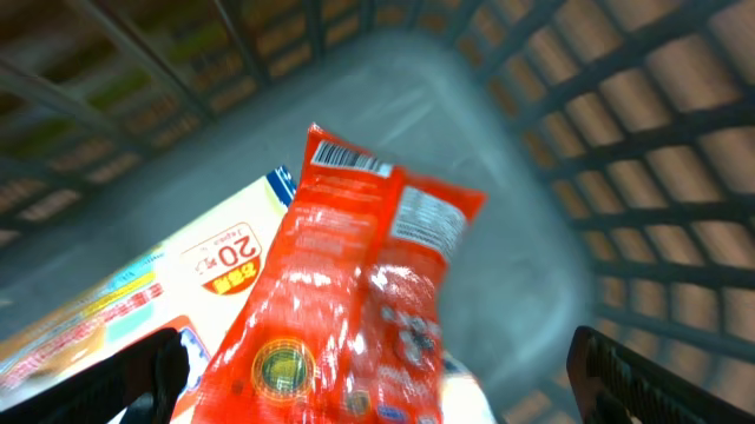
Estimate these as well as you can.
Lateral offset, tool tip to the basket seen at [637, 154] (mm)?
Right by 109mm.
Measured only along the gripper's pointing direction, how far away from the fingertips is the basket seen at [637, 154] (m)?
0.082m.
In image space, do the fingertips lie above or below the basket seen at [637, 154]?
Below.
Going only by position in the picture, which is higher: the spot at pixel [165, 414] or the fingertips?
The fingertips.
